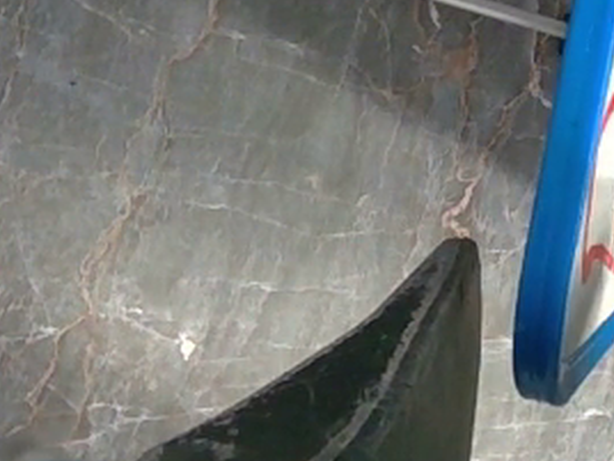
The estimated depth of the spot at x=546, y=439 from the camera is 324 millimeters.
Along the camera's viewing axis, the spot at x=138, y=212 is 263 millimeters out.
In this photo, of the spot at x=312, y=72 and the spot at x=553, y=127, the one closer to the camera is the spot at x=553, y=127.
